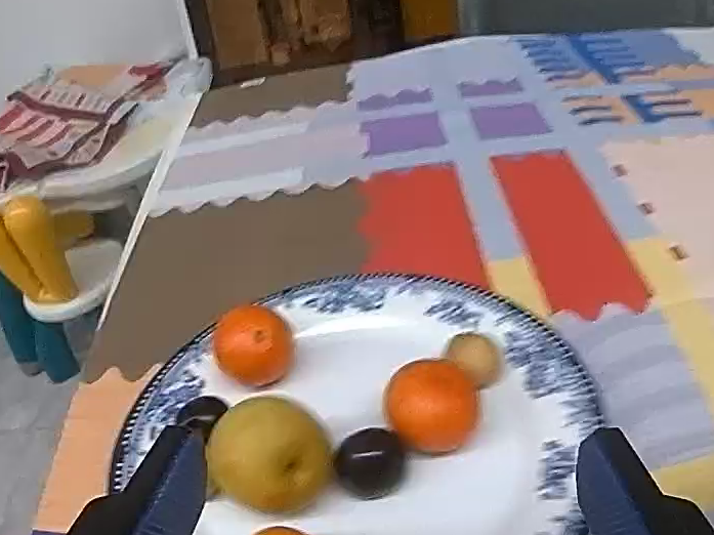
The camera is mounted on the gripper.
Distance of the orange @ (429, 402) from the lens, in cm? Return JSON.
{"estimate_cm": 25}

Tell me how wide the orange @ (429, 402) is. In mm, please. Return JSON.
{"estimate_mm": 38}

